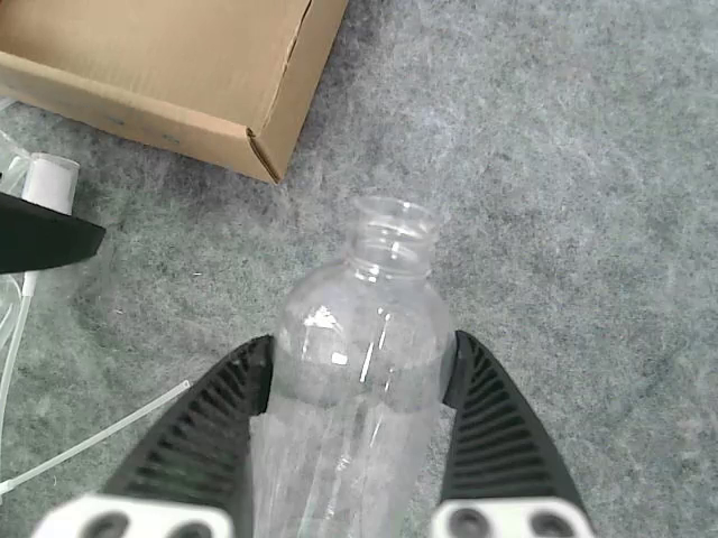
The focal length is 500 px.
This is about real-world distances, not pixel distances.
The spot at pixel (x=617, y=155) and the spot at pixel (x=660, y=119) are 0.026 m apart.
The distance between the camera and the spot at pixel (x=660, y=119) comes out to 0.226 m.
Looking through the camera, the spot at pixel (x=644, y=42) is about 0.233 m away.
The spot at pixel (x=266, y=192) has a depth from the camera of 0.225 m.
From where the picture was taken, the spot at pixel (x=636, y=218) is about 0.219 m away.
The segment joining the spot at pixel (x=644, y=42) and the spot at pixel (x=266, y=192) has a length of 0.186 m.
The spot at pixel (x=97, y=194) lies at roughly 0.227 m from the camera.
